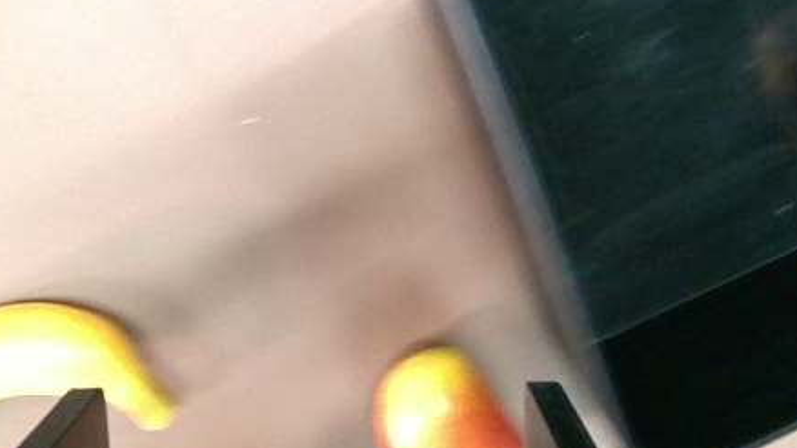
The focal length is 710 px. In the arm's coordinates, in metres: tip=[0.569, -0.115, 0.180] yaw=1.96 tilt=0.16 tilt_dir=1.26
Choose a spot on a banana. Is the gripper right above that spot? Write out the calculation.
Banana: pixel (24, 348)
Where the gripper would land: (296, 188)
Error right in the image: about -0.125 m
Error up in the image: about -0.060 m
Image right, in the arm's axes = (cos(yaw), sin(yaw)) = (cos(1.96), sin(1.96)) = (-0.379, 0.925)
Image up, in the arm's axes = (-sin(yaw), cos(yaw)) = (-0.925, -0.379)
Move = error right * image right + error up * image up = -0.125 * (-0.379, 0.925) + (-0.060) * (-0.925, -0.379) = (0.103, -0.093) m
New position = tip + move = (0.569, -0.115) + (0.103, -0.093) = (0.672, -0.208) m
Distance to move = sqrt(0.103^2 + (-0.093)^2) = 0.139 m
Lined up (within 0.02 m)? 0.139 >= 0.02, so no
